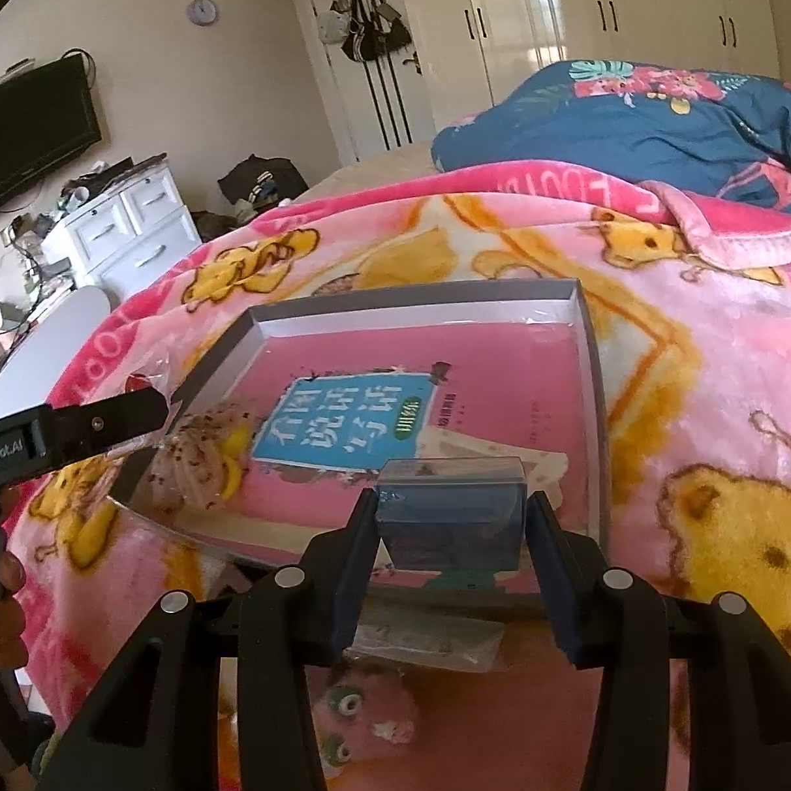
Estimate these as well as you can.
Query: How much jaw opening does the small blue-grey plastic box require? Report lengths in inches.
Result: Just about 1.6 inches.
